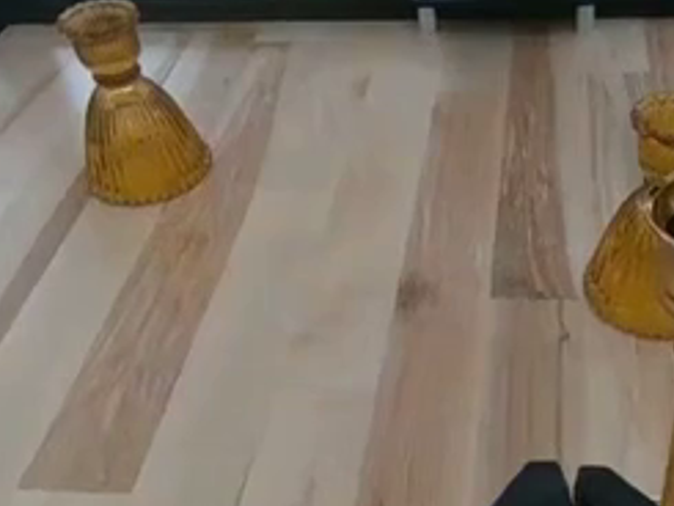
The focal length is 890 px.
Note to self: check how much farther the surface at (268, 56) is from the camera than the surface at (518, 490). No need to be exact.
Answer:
53 centimetres
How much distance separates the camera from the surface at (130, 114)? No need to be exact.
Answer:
50 centimetres
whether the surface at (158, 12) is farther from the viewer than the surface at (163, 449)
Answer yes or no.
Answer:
yes
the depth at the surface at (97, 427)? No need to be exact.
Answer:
38 centimetres
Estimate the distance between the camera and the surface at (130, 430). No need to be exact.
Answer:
38 centimetres
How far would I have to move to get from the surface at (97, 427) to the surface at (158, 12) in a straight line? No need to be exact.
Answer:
39 centimetres
